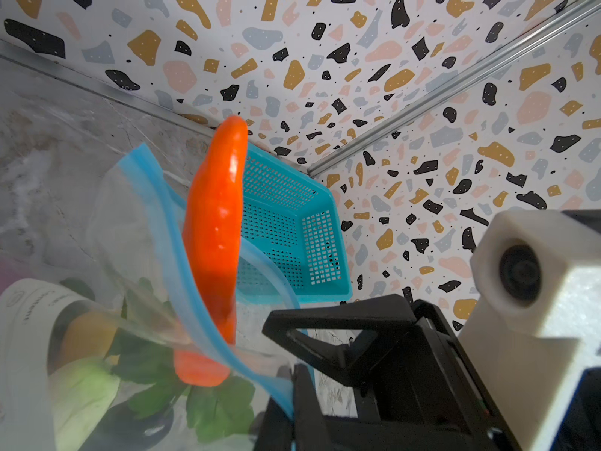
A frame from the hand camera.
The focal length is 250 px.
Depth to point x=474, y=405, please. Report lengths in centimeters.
10.5

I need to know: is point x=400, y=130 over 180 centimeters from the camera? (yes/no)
no

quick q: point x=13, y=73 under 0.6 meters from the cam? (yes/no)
yes

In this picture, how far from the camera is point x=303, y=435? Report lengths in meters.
0.061

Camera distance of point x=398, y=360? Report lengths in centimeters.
14.1

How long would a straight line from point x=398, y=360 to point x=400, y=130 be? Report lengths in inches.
27.8

